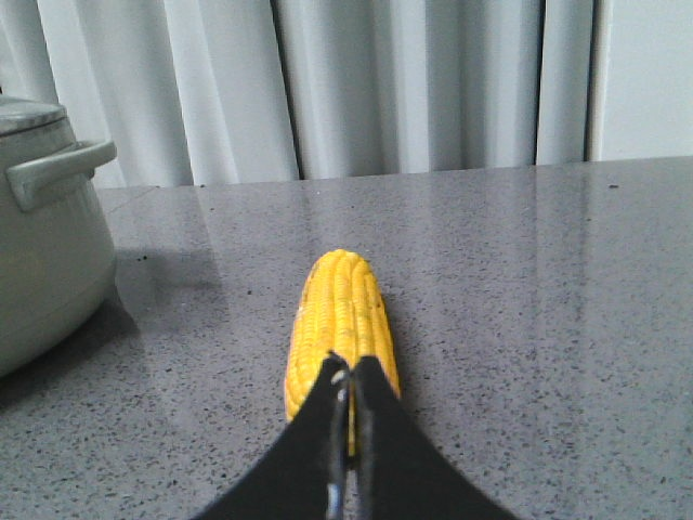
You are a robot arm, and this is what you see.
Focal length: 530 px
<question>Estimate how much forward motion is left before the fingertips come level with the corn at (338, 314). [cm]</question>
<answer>Close to 12.5 cm.</answer>
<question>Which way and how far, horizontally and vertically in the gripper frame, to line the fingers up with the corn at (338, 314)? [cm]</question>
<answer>Move 0.5 cm left and 4.6 cm down.</answer>
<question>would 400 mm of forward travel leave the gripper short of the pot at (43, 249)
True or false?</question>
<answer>false</answer>
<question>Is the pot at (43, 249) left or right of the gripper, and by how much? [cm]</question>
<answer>Should be 17.6 cm left.</answer>
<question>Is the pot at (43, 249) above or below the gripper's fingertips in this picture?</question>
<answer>In the picture, the pot at (43, 249) is above the gripper's fingertips.</answer>
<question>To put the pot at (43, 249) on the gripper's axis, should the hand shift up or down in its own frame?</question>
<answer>The gripper should go down.</answer>
